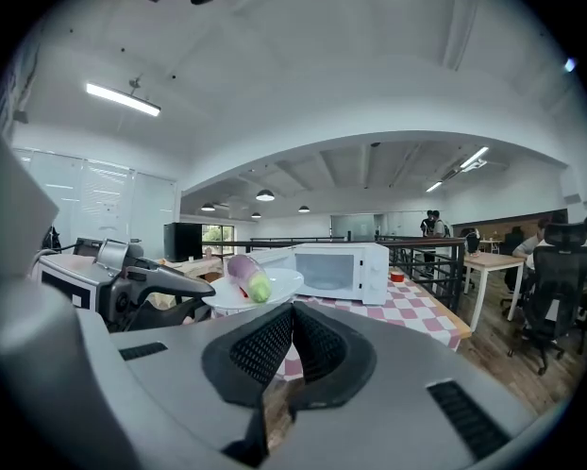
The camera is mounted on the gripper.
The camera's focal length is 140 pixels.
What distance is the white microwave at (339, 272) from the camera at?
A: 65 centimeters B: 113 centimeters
A: 65 centimeters
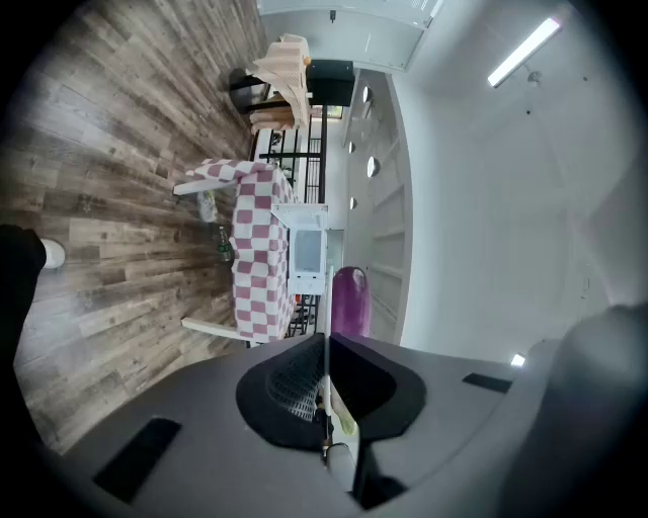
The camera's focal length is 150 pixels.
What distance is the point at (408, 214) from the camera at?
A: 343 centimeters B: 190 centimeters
B: 190 centimeters
